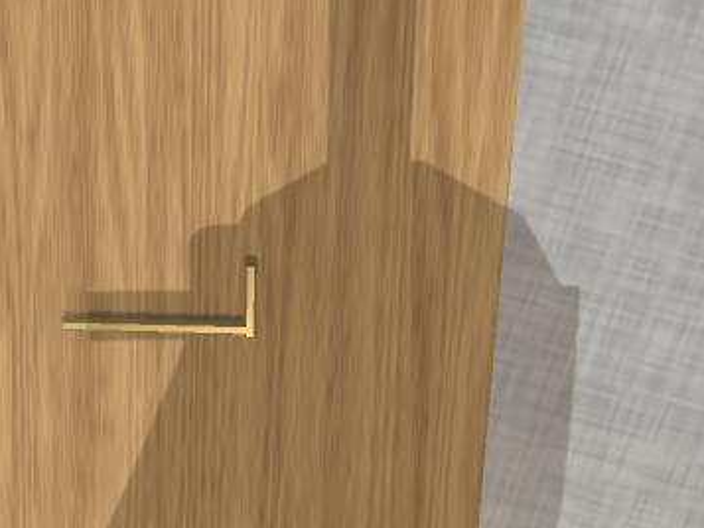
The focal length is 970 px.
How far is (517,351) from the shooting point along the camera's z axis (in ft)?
0.98

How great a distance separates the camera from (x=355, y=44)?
0.884 feet

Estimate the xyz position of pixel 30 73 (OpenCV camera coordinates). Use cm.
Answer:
(-9.2, -5.4, 26.7)

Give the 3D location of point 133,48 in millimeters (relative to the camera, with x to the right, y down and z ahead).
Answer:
(-62, -61, 266)

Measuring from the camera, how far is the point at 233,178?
278mm

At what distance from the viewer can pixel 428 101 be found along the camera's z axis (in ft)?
0.90

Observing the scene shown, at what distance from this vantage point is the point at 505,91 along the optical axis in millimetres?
276

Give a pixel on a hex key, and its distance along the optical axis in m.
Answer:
(182, 326), 0.287 m

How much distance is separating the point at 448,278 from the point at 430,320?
1.4cm

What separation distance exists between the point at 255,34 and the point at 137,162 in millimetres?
51

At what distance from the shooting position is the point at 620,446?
310 millimetres

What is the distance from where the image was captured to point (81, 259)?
0.28 meters

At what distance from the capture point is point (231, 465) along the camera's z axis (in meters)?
0.30
